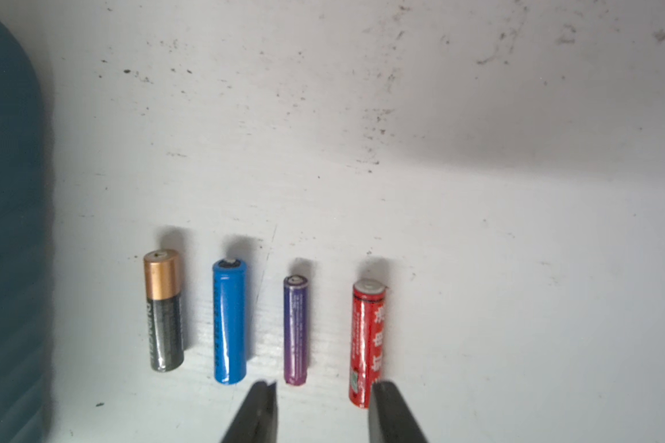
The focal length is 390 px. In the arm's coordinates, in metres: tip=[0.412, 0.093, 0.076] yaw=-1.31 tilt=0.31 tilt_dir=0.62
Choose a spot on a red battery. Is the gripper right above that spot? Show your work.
Red battery: pixel (367, 306)
Where the gripper would land: (332, 283)
Gap right in the picture ≈ 0.014 m
Gap up in the picture ≈ -0.003 m
Picture right, in the arm's axes = (cos(yaw), sin(yaw)) = (cos(-1.31), sin(-1.31)) = (0.258, -0.966)
Picture up, in the arm's axes = (-sin(yaw), cos(yaw)) = (0.966, 0.258)
Move = gap right × picture right + gap up × picture up = 0.014 × (0.258, -0.966) + (-0.003) × (0.966, 0.258) = (0.001, -0.014) m
Target = tip + move = (0.412, 0.093) + (0.001, -0.014) = (0.413, 0.079) m
Length of the move = √(0.001² + (-0.014)²) = 0.014 m
Lined up (within 0.02 m)? 0.014 < 0.02, so yes
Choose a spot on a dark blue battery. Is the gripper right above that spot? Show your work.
Dark blue battery: pixel (229, 269)
Where the gripper would land: (332, 283)
Gap right in the picture ≈ -0.040 m
Gap up in the picture ≈ 0.008 m
Picture right, in the arm's axes = (cos(yaw), sin(yaw)) = (cos(-1.31), sin(-1.31)) = (0.258, -0.966)
Picture up, in the arm's axes = (-sin(yaw), cos(yaw)) = (0.966, 0.258)
Move = gap right × picture right + gap up × picture up = -0.040 × (0.258, -0.966) + 0.008 × (0.966, 0.258) = (-0.003, 0.041) m
Target = tip + move = (0.412, 0.093) + (-0.003, 0.041) = (0.409, 0.134) m
Length of the move = √((-0.003)² + 0.041²) = 0.041 m
Lined up (within 0.02 m)? 0.041 ≥ 0.02, so no
